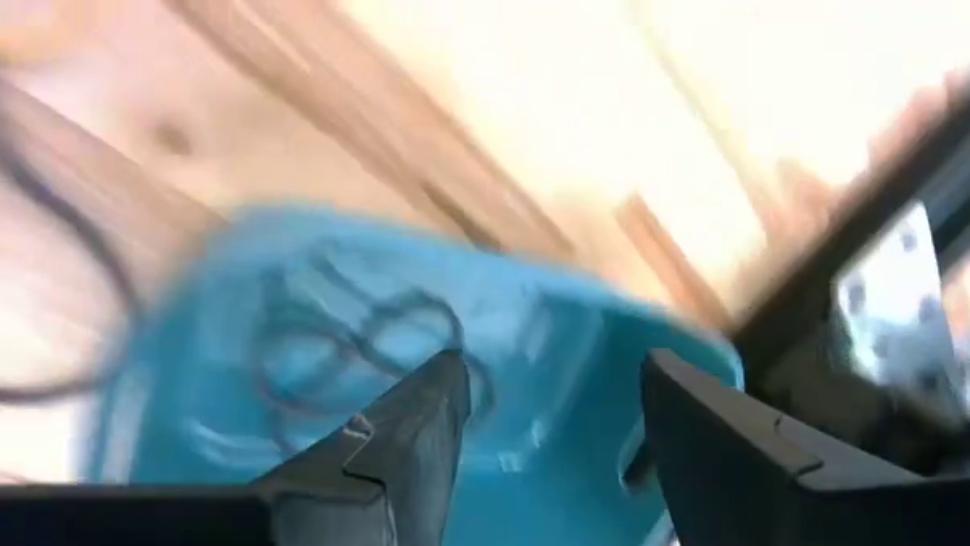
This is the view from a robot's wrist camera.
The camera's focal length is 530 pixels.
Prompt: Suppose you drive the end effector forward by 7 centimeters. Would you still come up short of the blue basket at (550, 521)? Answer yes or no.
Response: No

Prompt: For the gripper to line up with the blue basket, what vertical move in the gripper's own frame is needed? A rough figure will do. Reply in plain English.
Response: You need 9 centimeters down.

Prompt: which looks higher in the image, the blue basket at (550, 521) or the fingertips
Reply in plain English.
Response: The fingertips are higher in the image.

